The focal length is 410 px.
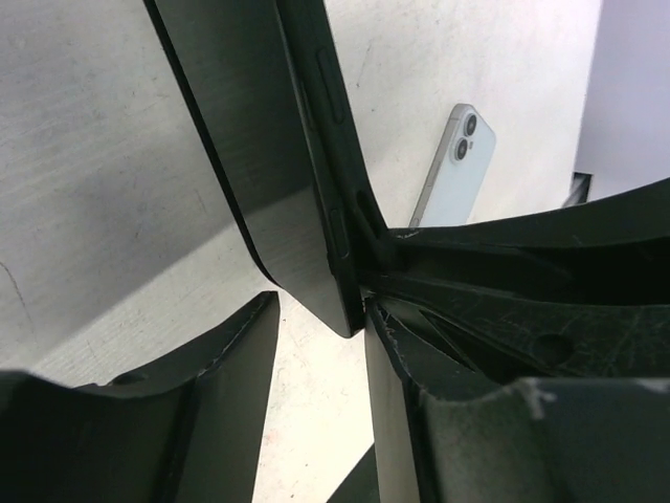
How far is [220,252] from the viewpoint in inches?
7.12

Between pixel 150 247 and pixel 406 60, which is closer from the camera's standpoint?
pixel 150 247

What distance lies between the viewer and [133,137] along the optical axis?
0.140 metres

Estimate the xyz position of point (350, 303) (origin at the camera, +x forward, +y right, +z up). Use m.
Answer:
(0.147, 0.006, -0.017)

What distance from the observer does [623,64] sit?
1.607 feet

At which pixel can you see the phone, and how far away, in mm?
(262, 157), 136 mm

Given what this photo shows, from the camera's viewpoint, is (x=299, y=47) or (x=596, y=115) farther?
(x=596, y=115)

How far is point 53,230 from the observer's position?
131 millimetres

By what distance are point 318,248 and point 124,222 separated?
0.071 metres

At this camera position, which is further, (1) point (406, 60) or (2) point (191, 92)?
(1) point (406, 60)

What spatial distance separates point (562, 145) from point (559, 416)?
53.5 centimetres

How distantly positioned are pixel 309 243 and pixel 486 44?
0.772ft

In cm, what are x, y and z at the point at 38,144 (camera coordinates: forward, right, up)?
(12.1, -8.8, 3.3)

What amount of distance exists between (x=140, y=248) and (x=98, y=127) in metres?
0.045

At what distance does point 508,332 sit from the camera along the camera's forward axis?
105mm

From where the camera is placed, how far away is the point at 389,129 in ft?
0.785

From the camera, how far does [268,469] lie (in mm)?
258

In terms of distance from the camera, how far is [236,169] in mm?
155
